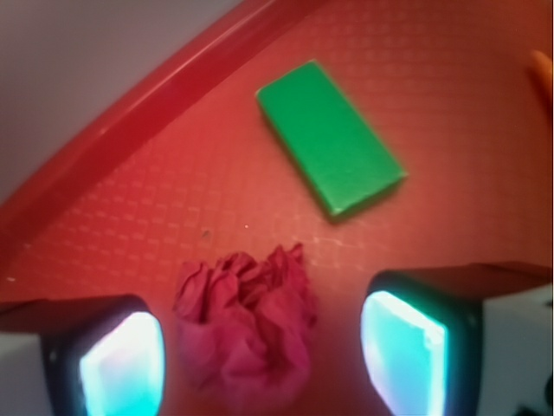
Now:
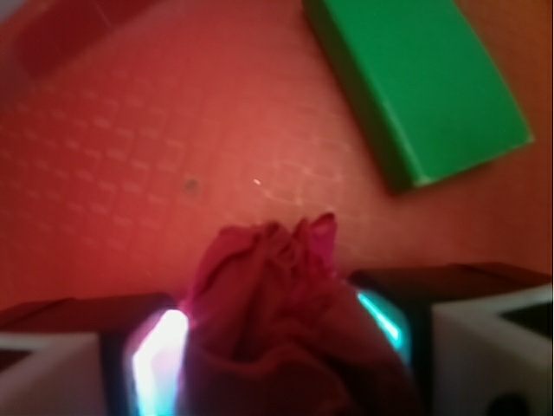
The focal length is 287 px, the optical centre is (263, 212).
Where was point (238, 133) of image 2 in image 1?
[231, 197]
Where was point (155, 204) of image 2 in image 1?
[184, 249]
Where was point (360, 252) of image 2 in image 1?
[317, 262]
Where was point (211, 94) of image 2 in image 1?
[212, 176]
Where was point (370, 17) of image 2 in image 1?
[296, 120]
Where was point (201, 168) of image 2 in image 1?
[211, 222]
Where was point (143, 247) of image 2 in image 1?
[179, 277]
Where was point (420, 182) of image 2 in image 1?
[334, 212]
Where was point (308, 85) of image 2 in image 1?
[271, 161]
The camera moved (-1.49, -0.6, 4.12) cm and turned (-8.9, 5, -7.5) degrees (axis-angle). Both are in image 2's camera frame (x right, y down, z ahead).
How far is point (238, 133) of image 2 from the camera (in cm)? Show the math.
Same point in image 1: (231, 197)
Lens distortion: small
Without the rotation = (231, 197) rotated by (8.9, -5, 7.5) degrees = (210, 145)
Disparity in x = 210 - 238 = -28 px
Pixels from centre = 210 - 263 = -53 px
Depth = (focal length * move right - pixels from centre * move ahead) / disparity = (287 * (-1.49) - (-53) * 4.12) / (-28) = (-427.63 - (-218.36)) / (-28) = -209.27 / (-28) = 7.5 cm
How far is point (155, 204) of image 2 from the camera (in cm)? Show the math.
Same point in image 1: (184, 249)
Lens distortion: small
Without the rotation = (184, 249) rotated by (8.9, -5, 7.5) degrees = (155, 192)
Disparity in y = 192 - 204 = -12 px
Pixels from centre = 192 - 212 = -20 px
Depth = (focal length * move down - pixels from centre * move ahead) / disparity = (287 * (-0.6) - (-20) * 4.12) / (-12) = (-172.2 - (-82.4)) / (-12) = -89.8 / (-12) = 7.5 cm
